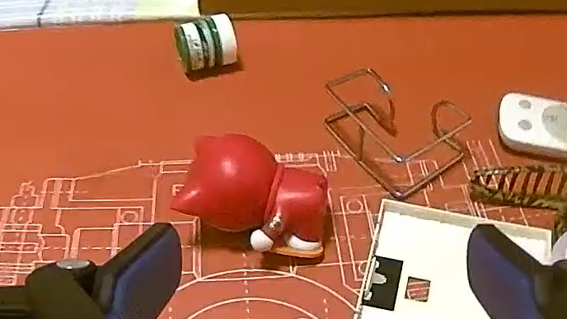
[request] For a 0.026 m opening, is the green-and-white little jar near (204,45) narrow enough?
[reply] no
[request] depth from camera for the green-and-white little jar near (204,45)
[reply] 0.360 m
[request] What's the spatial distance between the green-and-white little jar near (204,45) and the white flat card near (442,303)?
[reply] 0.200 m
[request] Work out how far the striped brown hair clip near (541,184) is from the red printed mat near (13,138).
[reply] 0.299 m
